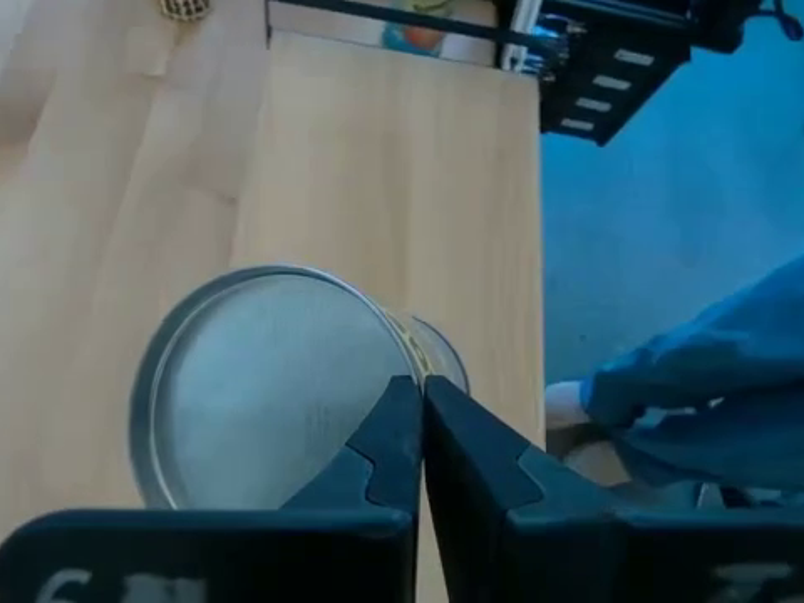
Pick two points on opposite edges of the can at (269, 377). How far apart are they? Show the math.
Real size ≈ 6.6 cm
Opposite edges: (133, 462), (382, 308)
Apparent size = sqrt((382 - 133)^2 + (462 - 308)^2) = 293 px
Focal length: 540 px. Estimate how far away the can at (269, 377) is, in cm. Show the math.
Distance from the camera = focal length * real size / apparent size = 540 * 6.6 / 293 = 12.2 cm
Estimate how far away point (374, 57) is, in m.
0.384
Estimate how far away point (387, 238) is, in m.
0.340
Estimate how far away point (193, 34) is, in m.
0.549
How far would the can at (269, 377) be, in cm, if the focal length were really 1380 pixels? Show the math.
Distance from the camera = focal length * real size / apparent size = 1380 * 6.6 / 293 = 31.1 cm
